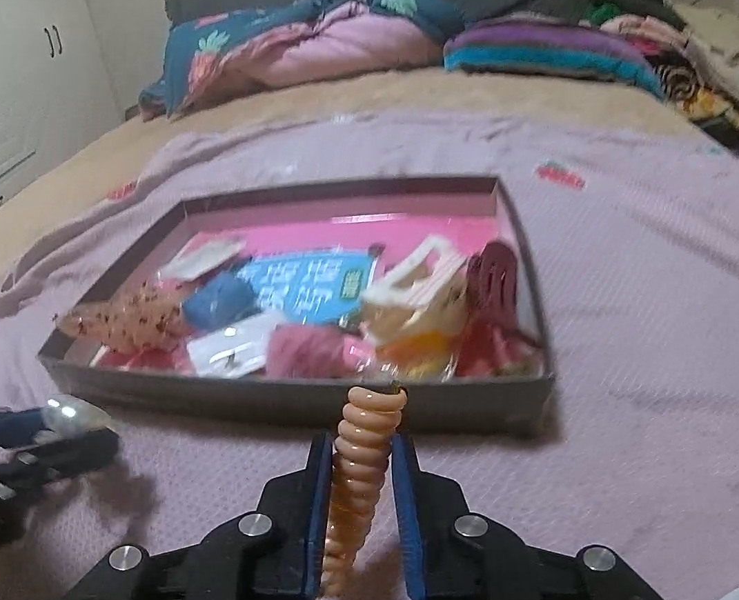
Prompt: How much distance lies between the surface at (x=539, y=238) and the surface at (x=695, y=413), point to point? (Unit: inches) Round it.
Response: 7 inches.

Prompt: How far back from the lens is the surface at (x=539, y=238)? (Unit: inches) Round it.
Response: 12 inches.

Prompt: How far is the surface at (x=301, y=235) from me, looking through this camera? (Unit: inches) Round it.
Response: 14 inches.

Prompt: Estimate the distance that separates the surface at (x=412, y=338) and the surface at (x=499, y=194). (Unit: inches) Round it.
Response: 7 inches.

